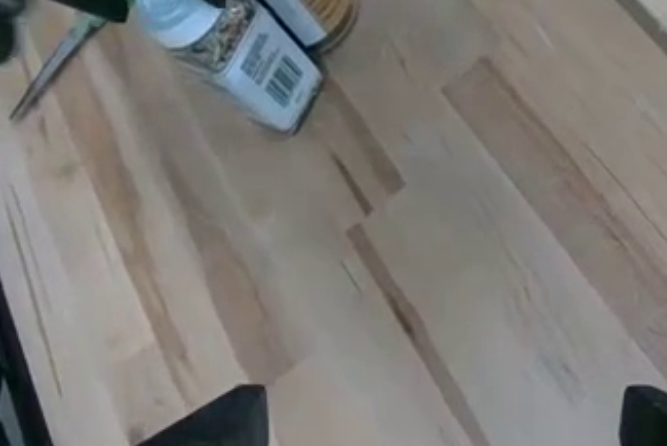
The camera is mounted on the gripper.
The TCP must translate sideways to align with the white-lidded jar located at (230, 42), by 3 in left.
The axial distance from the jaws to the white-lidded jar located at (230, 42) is 10 in.
